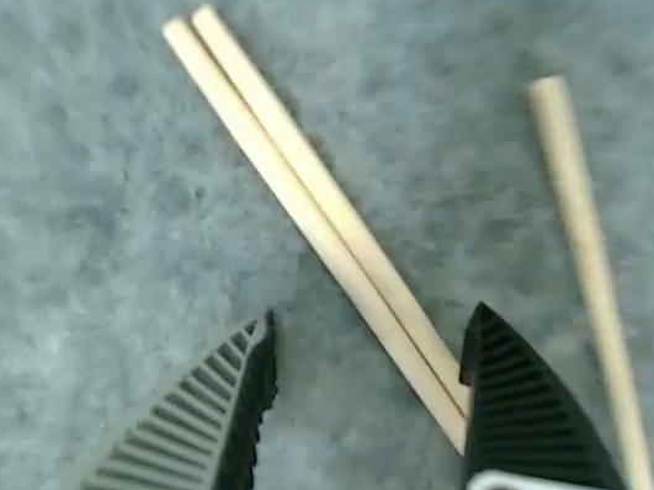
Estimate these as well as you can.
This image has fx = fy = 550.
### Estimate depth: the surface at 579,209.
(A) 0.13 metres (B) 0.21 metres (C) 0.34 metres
A

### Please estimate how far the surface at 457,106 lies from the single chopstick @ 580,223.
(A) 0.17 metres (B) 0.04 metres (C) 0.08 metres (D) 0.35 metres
B

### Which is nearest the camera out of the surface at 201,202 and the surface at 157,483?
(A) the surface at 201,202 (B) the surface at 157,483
B

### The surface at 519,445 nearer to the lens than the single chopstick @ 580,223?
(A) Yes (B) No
A

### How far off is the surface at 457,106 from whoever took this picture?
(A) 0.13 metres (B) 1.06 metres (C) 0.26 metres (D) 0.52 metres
A

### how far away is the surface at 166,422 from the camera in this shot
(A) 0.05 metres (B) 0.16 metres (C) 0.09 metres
C

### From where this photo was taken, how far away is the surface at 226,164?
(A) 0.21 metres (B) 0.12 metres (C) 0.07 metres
B

